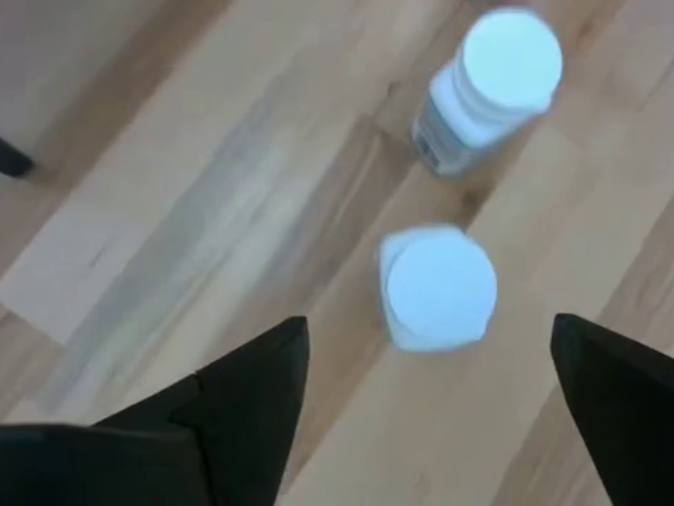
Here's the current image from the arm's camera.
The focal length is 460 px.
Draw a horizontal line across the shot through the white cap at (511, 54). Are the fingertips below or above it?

In the shot, the fingertips are below the white cap at (511, 54).

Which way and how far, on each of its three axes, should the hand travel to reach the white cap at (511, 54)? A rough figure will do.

The fingertips need to go 4 centimeters right, 7 centimeters up and 9 centimeters forward.

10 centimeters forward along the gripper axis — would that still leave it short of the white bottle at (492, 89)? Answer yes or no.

no

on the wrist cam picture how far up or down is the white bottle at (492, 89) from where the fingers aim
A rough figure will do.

It's 6 centimeters up.

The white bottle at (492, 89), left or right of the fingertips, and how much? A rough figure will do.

3 centimeters right, roughly.

